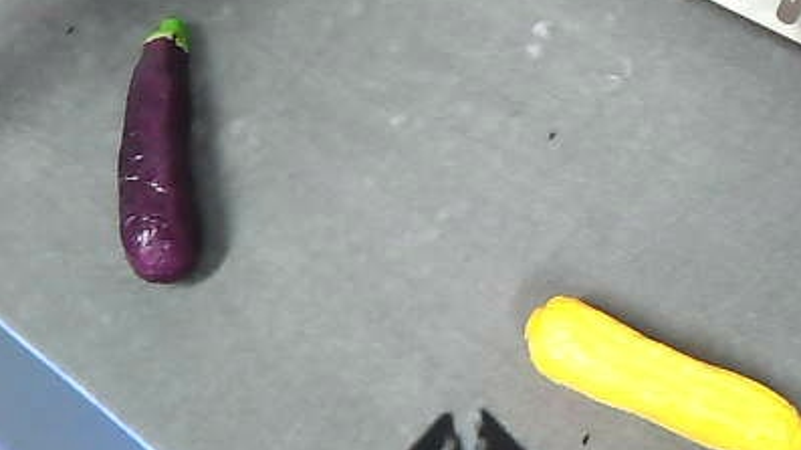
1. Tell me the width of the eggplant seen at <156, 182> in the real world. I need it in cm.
3.4 centimetres
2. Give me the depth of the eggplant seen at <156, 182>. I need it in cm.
46.1 centimetres
